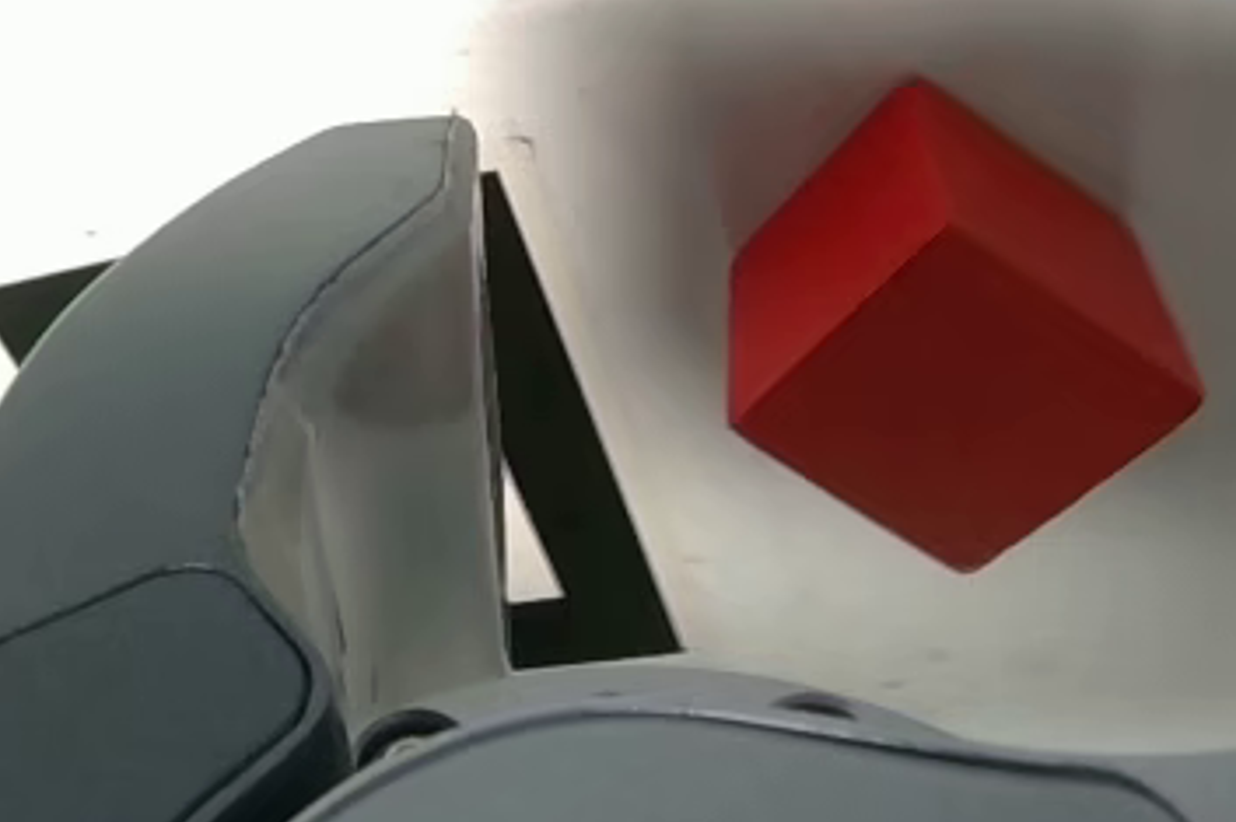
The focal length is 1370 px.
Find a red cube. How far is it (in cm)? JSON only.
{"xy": [961, 320], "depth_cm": 15.8}
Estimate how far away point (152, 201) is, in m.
0.22
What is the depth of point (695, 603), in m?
0.25
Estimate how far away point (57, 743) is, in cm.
6.8
